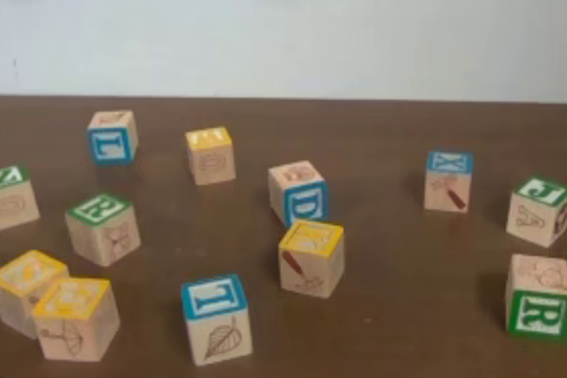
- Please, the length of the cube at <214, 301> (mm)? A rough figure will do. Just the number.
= 41
